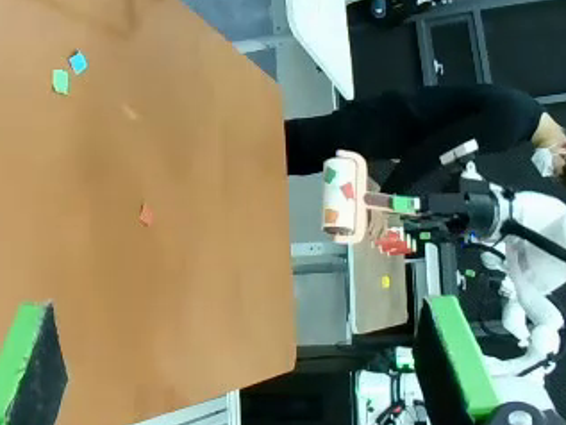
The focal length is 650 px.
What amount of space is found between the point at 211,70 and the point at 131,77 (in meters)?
0.25

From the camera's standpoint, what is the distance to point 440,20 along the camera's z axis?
3327 mm

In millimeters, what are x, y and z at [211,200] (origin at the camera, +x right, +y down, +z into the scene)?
(-105, -16, 951)

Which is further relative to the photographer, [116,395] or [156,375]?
[156,375]

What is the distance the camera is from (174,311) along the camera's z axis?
81.8 cm

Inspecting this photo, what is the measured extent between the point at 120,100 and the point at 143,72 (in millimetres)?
72

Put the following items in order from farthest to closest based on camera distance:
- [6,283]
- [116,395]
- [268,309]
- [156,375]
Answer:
[268,309] → [156,375] → [116,395] → [6,283]

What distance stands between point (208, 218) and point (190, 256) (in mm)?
84

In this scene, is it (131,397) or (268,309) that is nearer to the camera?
(131,397)

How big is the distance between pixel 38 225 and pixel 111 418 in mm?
229

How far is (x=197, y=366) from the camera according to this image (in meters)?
0.86

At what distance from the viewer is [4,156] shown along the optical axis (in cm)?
54.6

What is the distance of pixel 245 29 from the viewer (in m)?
2.99

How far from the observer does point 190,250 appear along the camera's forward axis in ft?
2.86

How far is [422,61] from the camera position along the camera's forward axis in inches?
132.11

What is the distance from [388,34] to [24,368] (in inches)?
137.65

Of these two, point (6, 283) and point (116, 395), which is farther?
point (116, 395)

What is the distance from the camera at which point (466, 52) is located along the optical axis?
327.9 cm

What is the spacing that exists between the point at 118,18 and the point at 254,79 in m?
0.46

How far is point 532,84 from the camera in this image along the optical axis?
10.383ft

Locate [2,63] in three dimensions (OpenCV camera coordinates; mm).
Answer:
(-258, -134, 545)

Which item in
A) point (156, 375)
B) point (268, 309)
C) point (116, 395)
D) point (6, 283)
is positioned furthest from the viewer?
point (268, 309)

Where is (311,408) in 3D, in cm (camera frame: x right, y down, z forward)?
(9.1, 59.1, 190.0)
